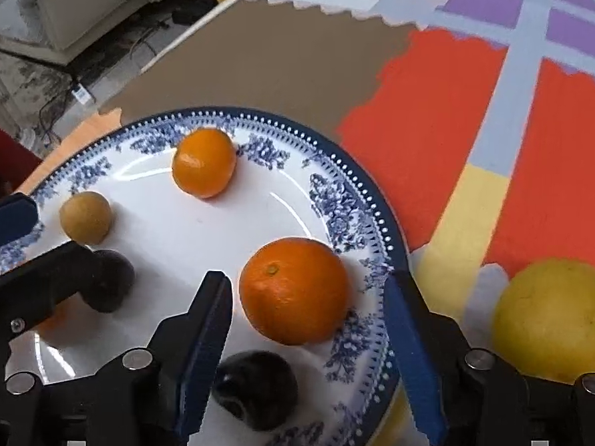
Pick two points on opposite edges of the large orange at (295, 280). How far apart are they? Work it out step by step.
Physical size ≈ 3.9 cm
Edge pixels: (295, 237), (295, 346)
Size in the image = 346 - 237 = 109 px
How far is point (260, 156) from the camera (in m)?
0.21
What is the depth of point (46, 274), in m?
0.11
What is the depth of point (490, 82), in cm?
24.1
